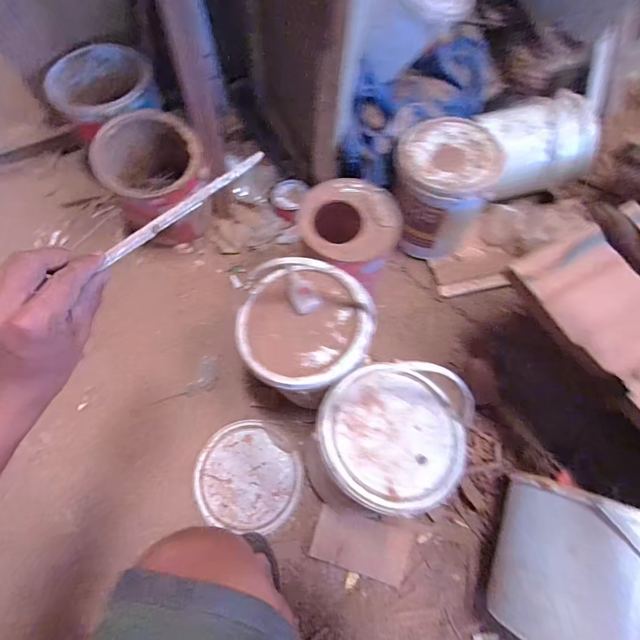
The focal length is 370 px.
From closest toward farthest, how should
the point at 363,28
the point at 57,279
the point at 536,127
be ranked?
the point at 57,279, the point at 363,28, the point at 536,127

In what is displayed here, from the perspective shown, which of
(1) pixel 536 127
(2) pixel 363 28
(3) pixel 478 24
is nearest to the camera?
(2) pixel 363 28

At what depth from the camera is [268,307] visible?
52.4 cm

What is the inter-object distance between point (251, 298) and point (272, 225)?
0.30m

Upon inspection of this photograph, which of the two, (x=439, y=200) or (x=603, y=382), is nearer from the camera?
(x=603, y=382)

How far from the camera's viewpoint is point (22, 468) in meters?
0.62

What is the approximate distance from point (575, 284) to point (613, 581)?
1.182ft

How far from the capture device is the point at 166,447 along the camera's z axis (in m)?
0.65

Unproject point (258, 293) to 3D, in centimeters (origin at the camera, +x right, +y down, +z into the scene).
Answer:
(-9.0, -4.0, 54.0)

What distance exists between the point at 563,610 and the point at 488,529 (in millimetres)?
156

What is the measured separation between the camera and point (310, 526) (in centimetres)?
59.3

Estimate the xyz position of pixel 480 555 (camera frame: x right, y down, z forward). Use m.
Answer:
(0.256, 0.376, 0.590)

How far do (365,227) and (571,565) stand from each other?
504 mm

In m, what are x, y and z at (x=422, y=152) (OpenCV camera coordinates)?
(0.181, -0.297, 0.656)

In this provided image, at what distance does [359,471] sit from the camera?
0.42 m

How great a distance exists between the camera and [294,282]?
0.53 metres

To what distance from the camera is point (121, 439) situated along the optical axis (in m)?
0.65

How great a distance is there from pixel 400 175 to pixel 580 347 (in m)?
0.40

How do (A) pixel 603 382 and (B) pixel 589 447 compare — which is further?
(B) pixel 589 447

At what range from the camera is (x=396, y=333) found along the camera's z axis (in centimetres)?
75.5

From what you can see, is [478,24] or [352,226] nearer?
[352,226]

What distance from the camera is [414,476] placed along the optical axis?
0.42 meters

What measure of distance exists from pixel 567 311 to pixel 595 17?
0.69m
